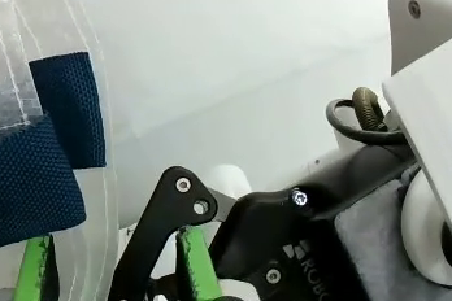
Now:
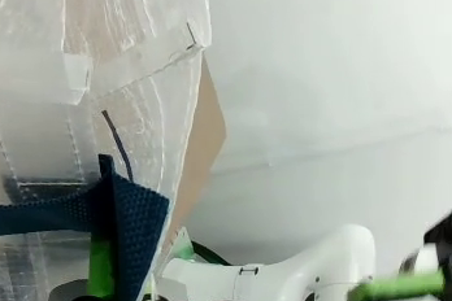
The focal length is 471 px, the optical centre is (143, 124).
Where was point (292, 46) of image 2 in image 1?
[139, 20]
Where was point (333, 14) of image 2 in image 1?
out of view
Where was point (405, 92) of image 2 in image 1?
[254, 44]
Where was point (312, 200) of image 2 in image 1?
[187, 162]
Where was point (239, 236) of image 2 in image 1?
[126, 212]
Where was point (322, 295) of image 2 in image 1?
[210, 234]
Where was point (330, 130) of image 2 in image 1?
[189, 92]
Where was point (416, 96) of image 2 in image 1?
[265, 45]
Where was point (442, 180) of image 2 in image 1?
[306, 118]
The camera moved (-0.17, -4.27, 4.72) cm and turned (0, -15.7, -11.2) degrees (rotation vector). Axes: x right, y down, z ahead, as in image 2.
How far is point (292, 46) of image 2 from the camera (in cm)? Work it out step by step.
In image 1: (139, 20)
Lens distortion: too large to triangulate
Estimated depth ≈ 110.9 cm
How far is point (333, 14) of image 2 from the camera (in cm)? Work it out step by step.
In image 1: out of view, so can't triangulate
Estimated depth ≈ 103.2 cm
